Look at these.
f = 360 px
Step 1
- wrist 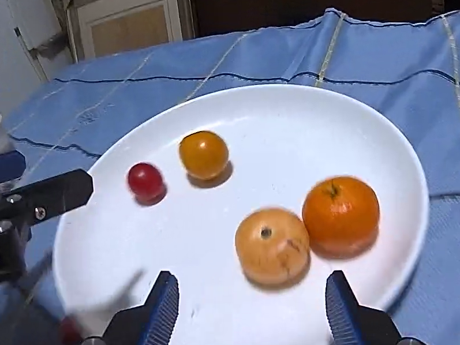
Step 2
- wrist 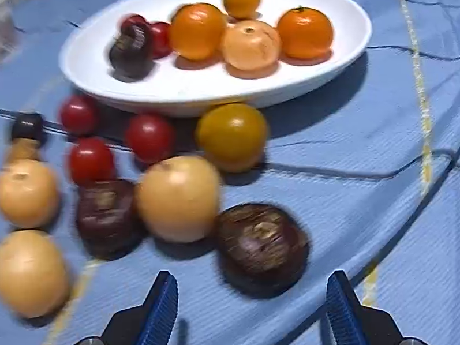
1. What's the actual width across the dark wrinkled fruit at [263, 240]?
Around 3.8cm.
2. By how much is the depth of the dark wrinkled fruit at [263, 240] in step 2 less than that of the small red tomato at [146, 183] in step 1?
12.1cm.
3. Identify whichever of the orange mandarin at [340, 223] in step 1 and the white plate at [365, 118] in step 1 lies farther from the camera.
The white plate.
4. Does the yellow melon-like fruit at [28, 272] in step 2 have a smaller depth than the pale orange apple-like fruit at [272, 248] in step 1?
Yes.
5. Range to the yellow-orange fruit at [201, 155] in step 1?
Around 25.8cm.
